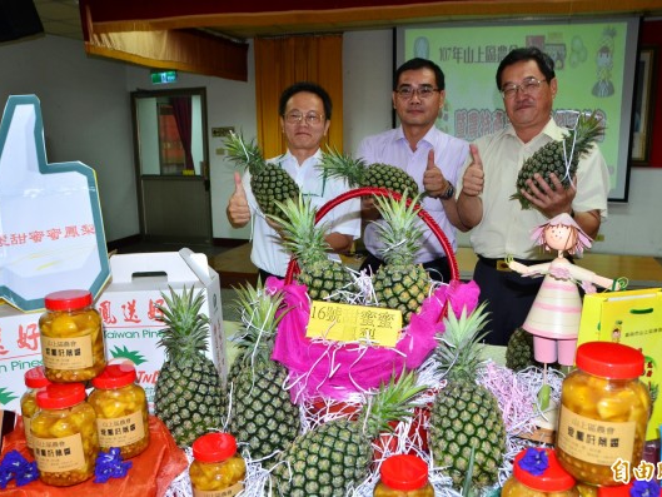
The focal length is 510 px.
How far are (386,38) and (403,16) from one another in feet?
11.1

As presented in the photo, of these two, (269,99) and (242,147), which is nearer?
(242,147)

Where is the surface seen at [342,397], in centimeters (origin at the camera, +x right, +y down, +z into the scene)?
(3, 33, 112)

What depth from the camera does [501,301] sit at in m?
2.15

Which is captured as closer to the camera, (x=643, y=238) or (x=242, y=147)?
(x=242, y=147)

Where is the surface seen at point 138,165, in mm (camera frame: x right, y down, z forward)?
(-3114, -1336, 8290)

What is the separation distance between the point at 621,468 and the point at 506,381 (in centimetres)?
49

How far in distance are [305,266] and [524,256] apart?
3.98 feet

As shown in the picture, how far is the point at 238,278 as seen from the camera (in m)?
5.01

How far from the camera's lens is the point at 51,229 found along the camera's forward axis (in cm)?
118

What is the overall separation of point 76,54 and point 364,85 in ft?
13.1

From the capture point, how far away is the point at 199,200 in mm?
8059

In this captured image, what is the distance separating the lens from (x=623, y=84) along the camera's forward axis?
5782 mm

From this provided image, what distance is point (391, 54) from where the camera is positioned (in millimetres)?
6637

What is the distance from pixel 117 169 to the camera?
795 cm

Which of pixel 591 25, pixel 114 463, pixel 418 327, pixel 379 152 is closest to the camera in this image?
pixel 114 463

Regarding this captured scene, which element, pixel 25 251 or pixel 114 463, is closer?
pixel 114 463

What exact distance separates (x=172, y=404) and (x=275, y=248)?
1.25 meters

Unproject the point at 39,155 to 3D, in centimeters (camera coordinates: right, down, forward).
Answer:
(-66, -21, 117)

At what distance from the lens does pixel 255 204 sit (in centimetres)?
225

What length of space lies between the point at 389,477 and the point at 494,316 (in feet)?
5.12

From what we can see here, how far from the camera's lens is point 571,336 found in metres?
1.06

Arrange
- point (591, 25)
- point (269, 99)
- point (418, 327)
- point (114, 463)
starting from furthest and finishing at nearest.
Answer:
1. point (269, 99)
2. point (591, 25)
3. point (418, 327)
4. point (114, 463)
